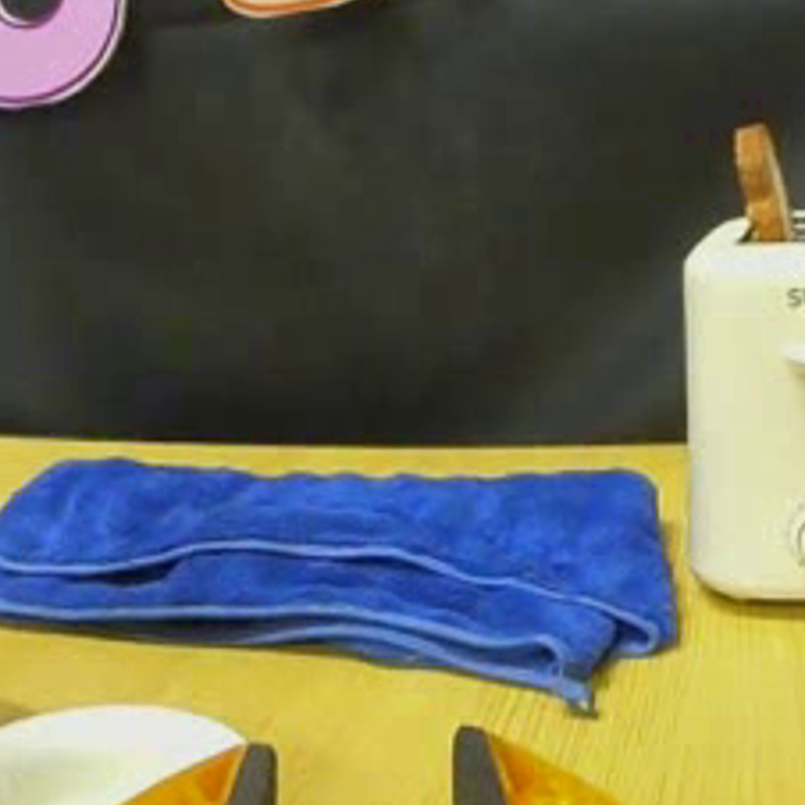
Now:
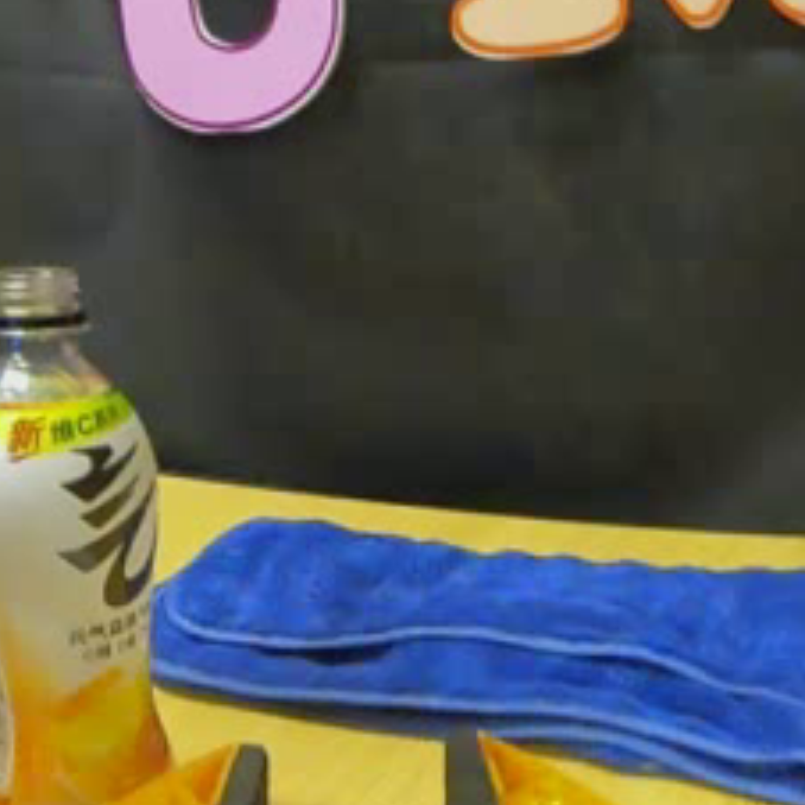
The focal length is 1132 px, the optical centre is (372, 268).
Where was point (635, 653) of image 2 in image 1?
[392, 554]
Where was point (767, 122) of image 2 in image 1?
[527, 58]
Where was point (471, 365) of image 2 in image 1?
[268, 309]
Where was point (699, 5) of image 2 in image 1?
out of view
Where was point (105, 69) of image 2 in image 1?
out of view
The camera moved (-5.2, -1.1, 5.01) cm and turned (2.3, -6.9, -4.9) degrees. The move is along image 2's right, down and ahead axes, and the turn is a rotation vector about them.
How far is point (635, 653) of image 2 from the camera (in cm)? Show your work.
Same point in image 1: (392, 554)
Lens distortion: too large to triangulate
Estimated depth ~ 41.2 cm
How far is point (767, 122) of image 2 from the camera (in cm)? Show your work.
Same point in image 1: (527, 58)
Lens distortion: too large to triangulate
Estimated depth ~ 70.4 cm
